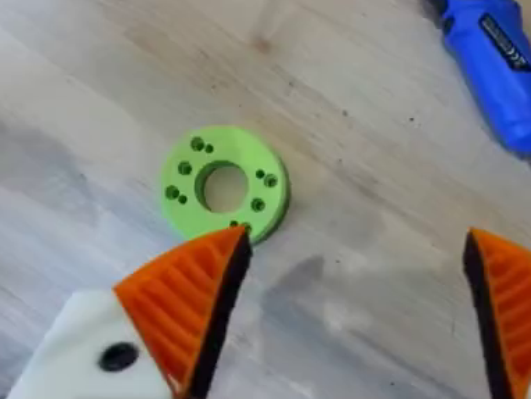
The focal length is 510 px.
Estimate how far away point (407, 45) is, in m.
0.386
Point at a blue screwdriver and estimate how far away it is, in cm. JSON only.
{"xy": [510, 85], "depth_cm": 34.2}
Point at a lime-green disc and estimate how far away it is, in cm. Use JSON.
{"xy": [214, 148], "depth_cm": 36.0}
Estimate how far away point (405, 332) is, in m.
0.370
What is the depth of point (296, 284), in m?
0.372
